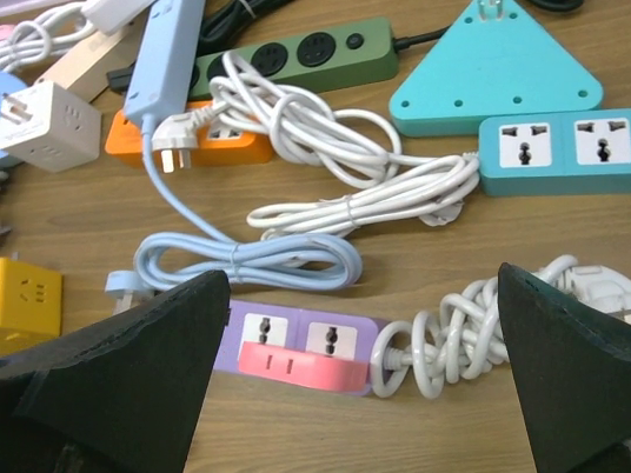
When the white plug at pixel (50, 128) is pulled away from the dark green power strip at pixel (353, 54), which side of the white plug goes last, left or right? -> right
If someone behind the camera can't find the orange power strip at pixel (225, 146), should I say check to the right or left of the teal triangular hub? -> left
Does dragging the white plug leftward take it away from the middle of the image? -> yes
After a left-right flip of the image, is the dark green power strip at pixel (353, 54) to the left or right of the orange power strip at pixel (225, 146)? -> left
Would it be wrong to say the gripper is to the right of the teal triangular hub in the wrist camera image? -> yes
